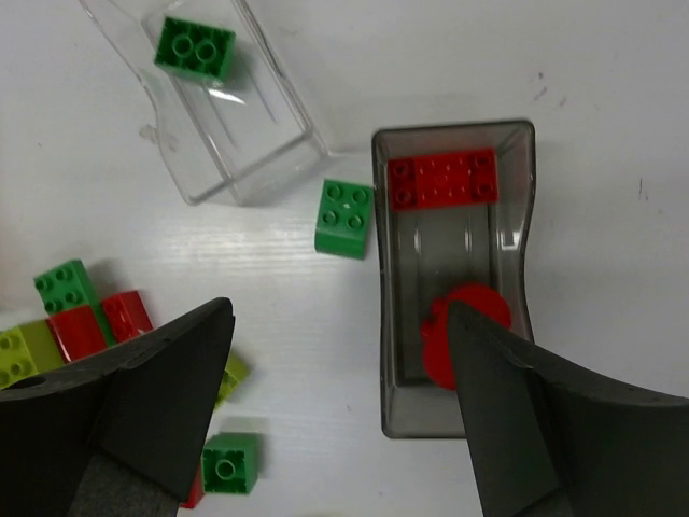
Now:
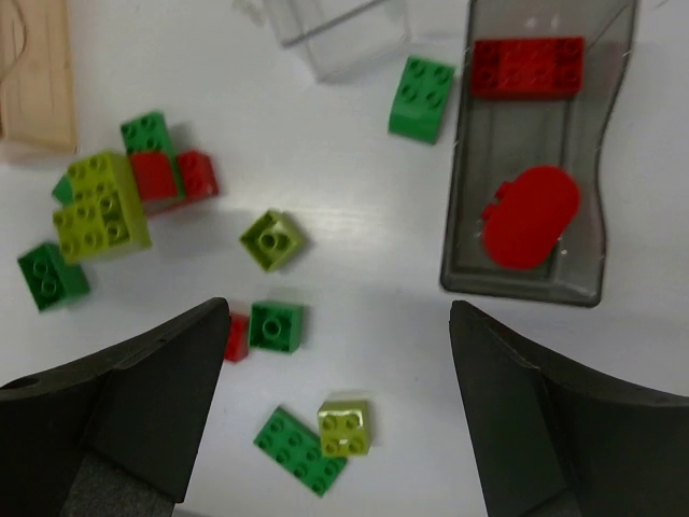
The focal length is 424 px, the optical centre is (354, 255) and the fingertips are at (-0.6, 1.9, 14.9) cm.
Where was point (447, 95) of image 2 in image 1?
[368, 213]
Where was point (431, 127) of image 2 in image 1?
[357, 245]
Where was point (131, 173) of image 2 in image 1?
[51, 337]
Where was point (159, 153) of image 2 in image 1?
[81, 306]
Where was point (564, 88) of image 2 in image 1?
[482, 201]
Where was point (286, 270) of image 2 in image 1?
[235, 400]
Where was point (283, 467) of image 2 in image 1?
out of view
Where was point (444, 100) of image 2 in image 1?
[366, 218]
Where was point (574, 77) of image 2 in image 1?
[489, 188]
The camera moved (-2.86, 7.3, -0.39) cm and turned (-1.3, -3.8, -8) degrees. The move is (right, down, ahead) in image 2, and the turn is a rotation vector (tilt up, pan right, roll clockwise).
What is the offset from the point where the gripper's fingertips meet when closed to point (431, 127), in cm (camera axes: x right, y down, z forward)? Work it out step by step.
Match in image 1: (357, 245)
Lens distortion: small
With the camera's turn undone = (357, 245) rotated by (1.3, 3.8, 8) degrees = (387, 238)
Shift in y = 238 - 127 = 111 px
Pixels from centre = 238 - 255 = -17 px
Depth = (focal length * move down - pixels from centre * move ahead) / shift = (424 * 7.3 - (-17) * (-0.39)) / 111 = (3095.2 - 6.63) / 111 = 3088.57 / 111 = 27.8 cm
Right of the camera = (x - centre x) * depth / focal length = (431 - 354) * 27.8 / 424 = 5.0 cm
Down from the camera = (y - centre y) * depth / focal length = (127 - 255) * 27.8 / 424 = -8.4 cm
Offset = (right, down, depth) - fingertips = (5.0, -8.4, 27.8) - (-0.6, 1.9, 14.9) = (5.6, -10.3, 12.9) cm
Between the fingers? no
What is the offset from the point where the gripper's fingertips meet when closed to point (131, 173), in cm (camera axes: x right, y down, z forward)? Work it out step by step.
Match in image 1: (51, 337)
Lens distortion: small
With the camera's turn undone = (51, 337) rotated by (1.3, 3.8, 8) degrees = (85, 285)
Shift in y = 285 - 173 = 112 px
Pixels from centre = 285 - 255 = 30 px
Depth = (focal length * move down - pixels from centre * move ahead) / shift = (424 * 7.3 - 30 * (-0.39)) / 112 = (3095.2 - (-11.7)) / 112 = 3106.9 / 112 = 27.7 cm
Right of the camera = (x - centre x) * depth / focal length = (131 - 354) * 27.7 / 424 = -14.6 cm
Down from the camera = (y - centre y) * depth / focal length = (173 - 255) * 27.7 / 424 = -5.4 cm
Offset = (right, down, depth) - fingertips = (-14.6, -5.4, 27.7) - (-0.6, 1.9, 14.9) = (-14.0, -7.3, 12.8) cm
Between the fingers? no
